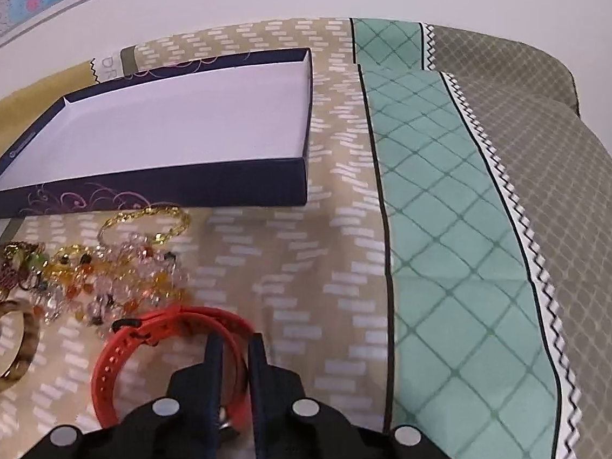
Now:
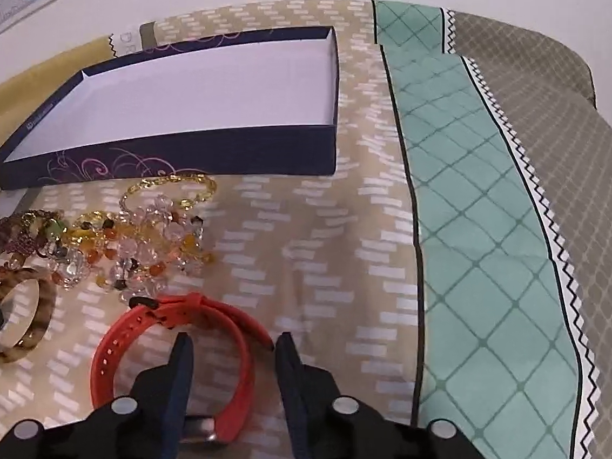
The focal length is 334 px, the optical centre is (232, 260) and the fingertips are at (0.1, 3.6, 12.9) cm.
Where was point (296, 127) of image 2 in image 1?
[267, 160]
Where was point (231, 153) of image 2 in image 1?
[204, 187]
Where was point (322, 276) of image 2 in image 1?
[291, 311]
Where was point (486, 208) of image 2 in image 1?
[462, 232]
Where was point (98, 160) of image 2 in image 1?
[76, 194]
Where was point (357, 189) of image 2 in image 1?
[329, 220]
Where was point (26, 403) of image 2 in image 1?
[12, 433]
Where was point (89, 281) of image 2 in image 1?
[69, 315]
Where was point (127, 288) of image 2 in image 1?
[103, 325]
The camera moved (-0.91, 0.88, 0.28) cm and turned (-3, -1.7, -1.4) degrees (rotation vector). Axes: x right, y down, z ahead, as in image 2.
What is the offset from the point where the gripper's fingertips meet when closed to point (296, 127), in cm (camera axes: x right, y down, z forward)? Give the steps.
Match in image 1: (267, 160)
Lens distortion: too large to triangulate
Estimated depth ≈ 15.2 cm
Right of the camera ≈ 3.1 cm
Down from the camera ≈ -6.5 cm
Offset = (right, down, depth) - fingertips = (3.1, -6.5, 15.2) - (0.1, 3.6, 12.9) = (3.0, -10.1, 2.3) cm
Is that point where the fingertips would close? no
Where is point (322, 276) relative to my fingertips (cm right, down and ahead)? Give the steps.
Match in image 1: (291, 311)
Lens distortion: small
With the camera's turn undone = (291, 311) rotated by (3, 1.7, 1.4) degrees = (300, 295)
Disparity in x = 300 - 322 = -22 px
Pixels from centre = 300 - 232 = 68 px
Depth = (focal length * move right - pixels from centre * move ahead) / disparity = (334 * (-0.91) - 68 * 0.28) / (-22) = (-303.94 - 19.04) / (-22) = -322.98 / (-22) = 14.7 cm
Right of the camera = (x - centre x) * depth / focal length = (322 - 232) * 14.7 / 334 = 4.0 cm
Down from the camera = (y - centre y) * depth / focal length = (276 - 260) * 14.7 / 334 = 0.7 cm
Offset = (right, down, depth) - fingertips = (4.0, 0.7, 14.7) - (0.1, 3.6, 12.9) = (3.9, -2.9, 1.8) cm
Is that point where the fingertips would close? no
